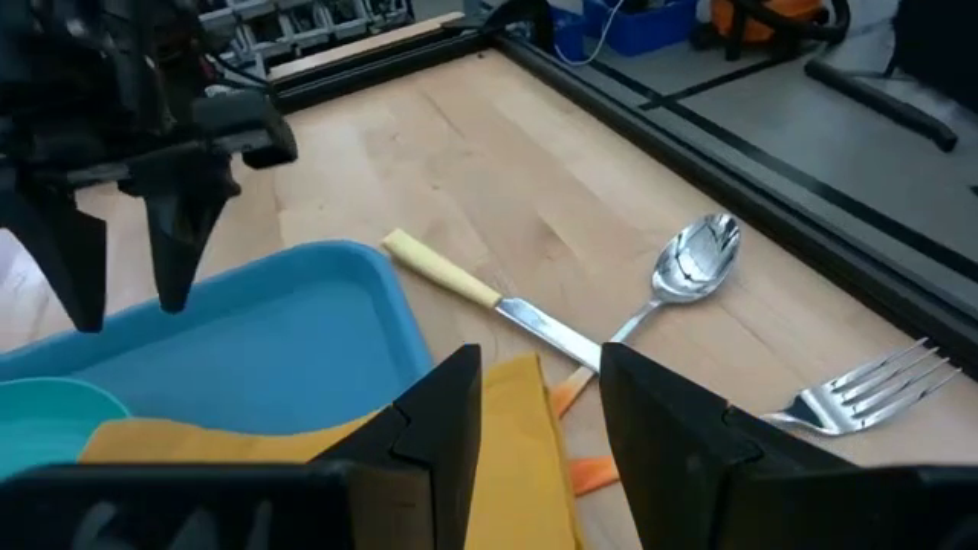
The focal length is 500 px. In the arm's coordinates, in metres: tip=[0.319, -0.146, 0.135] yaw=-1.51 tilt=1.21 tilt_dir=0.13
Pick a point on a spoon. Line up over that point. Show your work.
Spoon: pixel (689, 268)
Spot straight below the gripper: below the picture
Gap right in the picture ≈ 0.088 m
Gap up in the picture ≈ 0.152 m
Picture right, in the arm's axes = (cos(yaw), sin(yaw)) = (cos(-1.51), sin(-1.51)) = (0.061, -0.998)
Picture up, in the arm's axes = (-sin(yaw), cos(yaw)) = (0.998, 0.061)
Move = gap right · picture right + gap up · picture up = 0.088 · (0.061, -0.998) + 0.152 · (0.998, 0.061) = (0.157, -0.079) m
New position = tip + move = (0.319, -0.146) + (0.157, -0.079) = (0.476, -0.225) m
Length of the move = √(0.157² + (-0.079)²) = 0.176 m
Lined up before moving (within 0.02 m)? 0.176 ≥ 0.02, so no
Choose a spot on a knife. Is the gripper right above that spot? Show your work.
Knife: pixel (489, 298)
Spot straight below the gripper: below the picture
Gap right in the picture ≈ -0.032 m
Gap up in the picture ≈ 0.152 m
Picture right, in the arm's axes = (cos(yaw), sin(yaw)) = (cos(-1.51), sin(-1.51)) = (0.061, -0.998)
Picture up, in the arm's axes = (-sin(yaw), cos(yaw)) = (0.998, 0.061)
Move = gap right · picture right + gap up · picture up = -0.032 · (0.061, -0.998) + 0.152 · (0.998, 0.061) = (0.150, 0.041) m
New position = tip + move = (0.319, -0.146) + (0.150, 0.041) = (0.469, -0.105) m
Length of the move = √(0.150² + 0.041²) = 0.156 m
Lined up (within 0.02 m)? 0.156 ≥ 0.02, so no
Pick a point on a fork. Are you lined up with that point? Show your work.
Fork: pixel (864, 381)
Spot straight below the gripper: below the picture
Gap right in the picture ≈ 0.153 m
Gap up in the picture ≈ 0.077 m
Picture right, in the arm's axes = (cos(yaw), sin(yaw)) = (cos(-1.51), sin(-1.51)) = (0.061, -0.998)
Picture up, in the arm's axes = (-sin(yaw), cos(yaw)) = (0.998, 0.061)
Move = gap right · picture right + gap up · picture up = 0.153 · (0.061, -0.998) + 0.077 · (0.998, 0.061) = (0.086, -0.148) m
New position = tip + move = (0.319, -0.146) + (0.086, -0.148) = (0.405, -0.294) m
Length of the move = √(0.086² + (-0.148)²) = 0.171 m
Lined up (within 0.02 m)? 0.171 ≥ 0.02, so no
